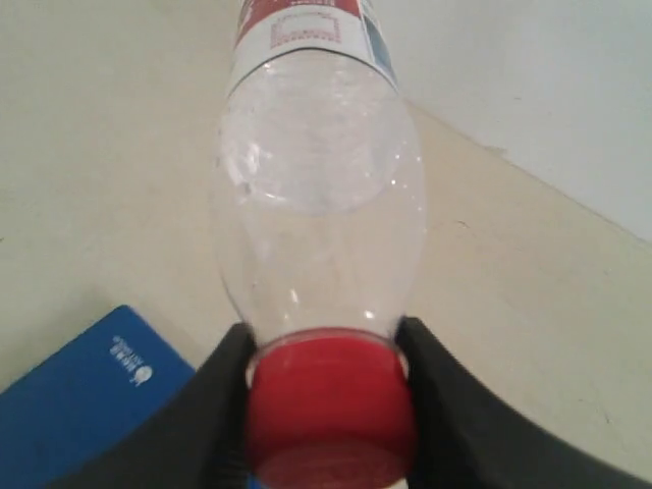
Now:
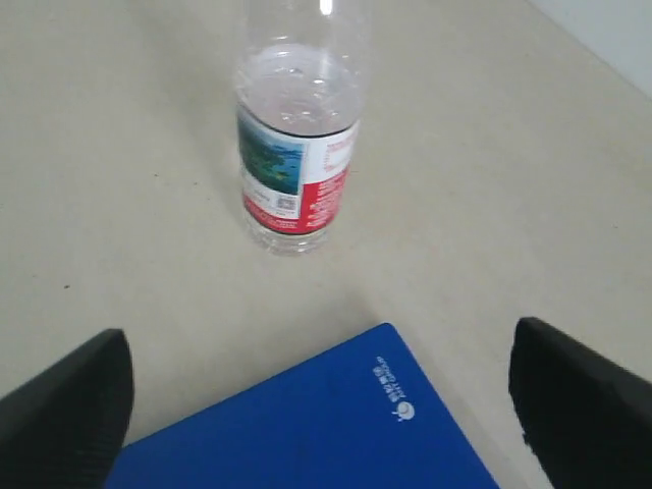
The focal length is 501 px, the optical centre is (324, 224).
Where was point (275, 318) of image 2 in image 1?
[6, 334]
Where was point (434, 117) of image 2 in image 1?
[161, 121]
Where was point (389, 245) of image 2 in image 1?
[125, 240]
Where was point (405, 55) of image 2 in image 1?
[127, 71]
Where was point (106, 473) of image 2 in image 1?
on the gripper
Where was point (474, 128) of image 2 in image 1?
[200, 125]
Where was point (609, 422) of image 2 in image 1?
on the gripper
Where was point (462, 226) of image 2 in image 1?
[195, 209]
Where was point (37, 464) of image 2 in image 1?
on the gripper
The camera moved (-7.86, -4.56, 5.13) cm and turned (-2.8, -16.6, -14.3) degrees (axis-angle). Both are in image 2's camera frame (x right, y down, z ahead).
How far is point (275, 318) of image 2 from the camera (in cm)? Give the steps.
Same point in image 1: (6, 334)
Lens distortion: small
Corrected for the turn = (6, 334) rotated by (2.8, 16.6, 14.3) degrees = (171, 242)
Disparity in x = 171 − 275 = -104 px
Pixels from centre = 171 − 324 = -153 px
Depth = (focal length × move right − pixels from centre × move ahead) ÷ disparity = (501 × (-7.86) − (-153) × 5.13) ÷ (-104) = (-3937.86 − (-784.89)) ÷ (-104) = -3152.97 ÷ (-104) = 30.3 cm
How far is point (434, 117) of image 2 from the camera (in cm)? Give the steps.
Same point in image 1: (161, 121)
Lens distortion: small
Corrected for the turn = (161, 121) rotated by (2.8, 16.6, 14.3) degrees = (341, 82)
Disparity in x = 341 − 434 = -93 px
Pixels from centre = 341 − 324 = 17 px
Depth = (focal length × move right − pixels from centre × move ahead) ÷ disparity = (501 × (-7.86) − 17 × 5.13) ÷ (-93) = (-3937.86 − 87.21) ÷ (-93) = -4025.07 ÷ (-93) = 43.3 cm
